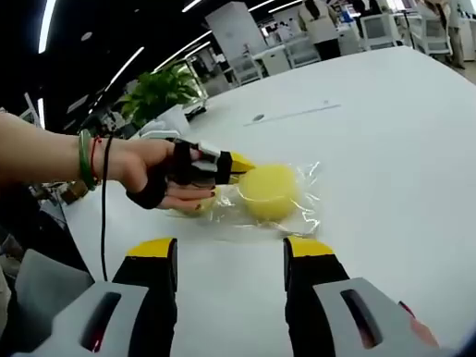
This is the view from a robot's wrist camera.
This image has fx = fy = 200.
In a depth map from this camera where larger values mean farther, would the green plant have a larger value than the round yellow block located at 268,189?
Yes.
A person facing toward the camera: which side of the green plant is the round yellow block located at 268,189 on for them, left or right?
Left.
From the camera's view, which of left or right makes the statement 'the green plant lies to the ___ of the round yellow block located at 268,189' untrue?
Right.
To crop the round yellow block located at 268,189 out of the photo while keeping the green plant, which edge should you trim from: bottom or top?
Bottom.
If you set aside whichever of the green plant and the round yellow block located at 268,189 is farther from the camera, is the round yellow block located at 268,189 what remains?
Yes.
